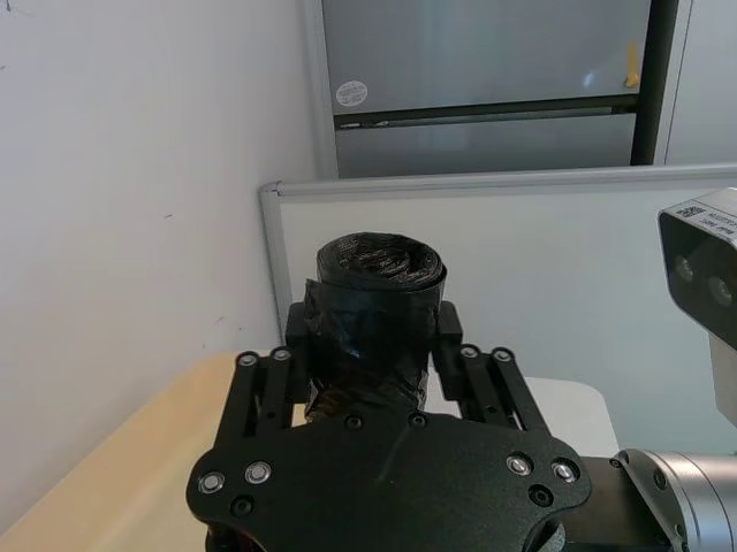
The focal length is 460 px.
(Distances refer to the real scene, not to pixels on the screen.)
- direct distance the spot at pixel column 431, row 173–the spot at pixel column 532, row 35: 308 mm.
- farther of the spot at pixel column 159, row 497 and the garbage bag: The spot at pixel column 159, row 497.
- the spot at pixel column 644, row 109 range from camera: 854 mm.
